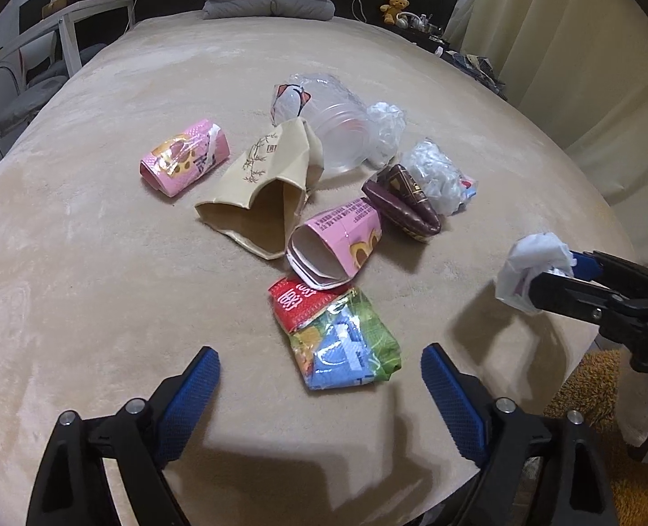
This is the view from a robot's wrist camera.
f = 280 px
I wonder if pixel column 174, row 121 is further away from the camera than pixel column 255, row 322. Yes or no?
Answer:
Yes.
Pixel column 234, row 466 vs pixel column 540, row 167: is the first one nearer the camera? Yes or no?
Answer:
Yes.
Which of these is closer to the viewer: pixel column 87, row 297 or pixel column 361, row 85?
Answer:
pixel column 87, row 297
